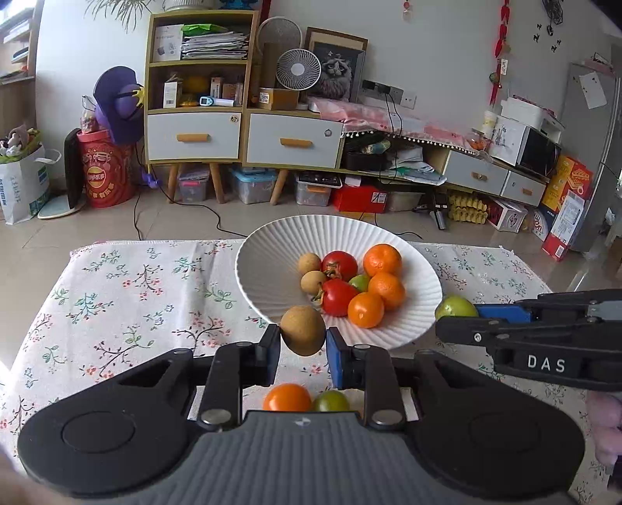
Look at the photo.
Q: Where in the image can you see any flowered tablecloth?
A: (135, 295)
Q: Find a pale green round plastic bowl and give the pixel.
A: I'd need a view that shows the pale green round plastic bowl, and this one doesn't.
Q: At which pixel can you see a small brown round fruit, and how far away, in centimetres?
A: (303, 330), 14.3 cm
Q: Locate the white ribbed bowl with one point.
A: (268, 248)
Q: I want to know how far point (431, 495) is from the camera.
A: 3.5 cm
